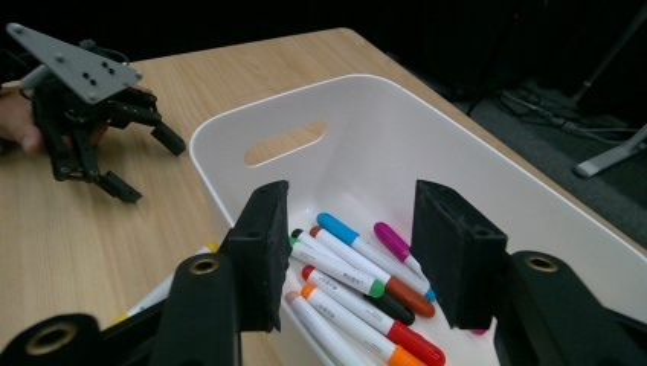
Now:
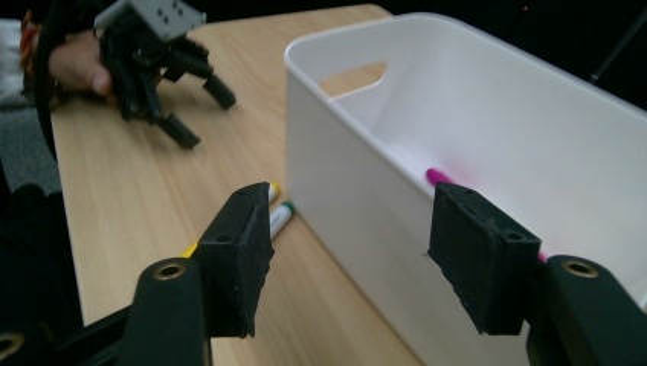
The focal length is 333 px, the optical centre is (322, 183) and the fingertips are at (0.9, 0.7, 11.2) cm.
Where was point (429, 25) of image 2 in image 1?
[366, 83]
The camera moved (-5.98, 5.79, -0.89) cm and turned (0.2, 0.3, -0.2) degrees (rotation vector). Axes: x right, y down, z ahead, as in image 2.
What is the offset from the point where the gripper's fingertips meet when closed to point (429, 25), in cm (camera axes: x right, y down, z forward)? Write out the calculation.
Match in image 1: (366, 83)
Lens distortion: small
With the camera's turn undone = (366, 83) rotated by (-0.2, -0.3, 0.2) degrees = (365, 84)
Parallax in x = 365 − 429 = -64 px
Pixels from centre = 365 − 322 = 43 px
Depth = (focal length × move right − pixels from centre × move ahead) / parallax = (333 × (-5.98) − 43 × (-0.89)) / (-64) = (-1991.34 − (-38.27)) / (-64) = -1953.07 / (-64) = 30.5 cm
Right of the camera = (x − centre x) × depth / focal length = (429 − 322) × 30.5 / 333 = 9.8 cm
Down from the camera = (y − centre y) × depth / focal length = (25 − 183) × 30.5 / 333 = -14.5 cm
Offset = (right, down, depth) − fingertips = (9.8, -14.5, 30.5) − (0.9, 0.7, 11.2) = (8.9, -15.2, 19.3) cm
If I closed now, would that point be between the fingertips? no
